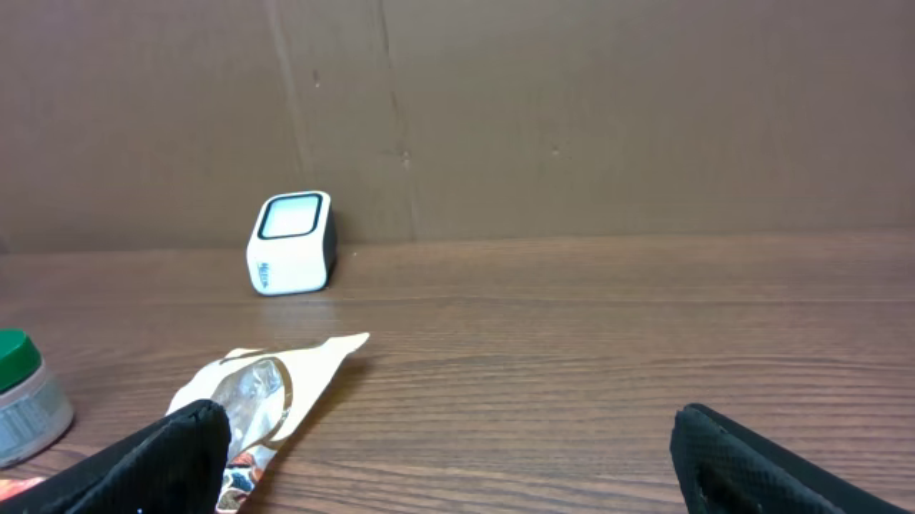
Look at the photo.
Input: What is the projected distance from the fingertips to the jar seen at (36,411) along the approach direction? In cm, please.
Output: 18.8 centimeters
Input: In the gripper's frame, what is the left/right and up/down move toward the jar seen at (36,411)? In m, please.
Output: Left: 0.310 meters, then down: 0.176 meters
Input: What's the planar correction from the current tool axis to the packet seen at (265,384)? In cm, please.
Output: Left: 13.8 centimeters, then down: 15.4 centimeters
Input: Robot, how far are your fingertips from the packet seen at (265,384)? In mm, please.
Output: 284 millimeters
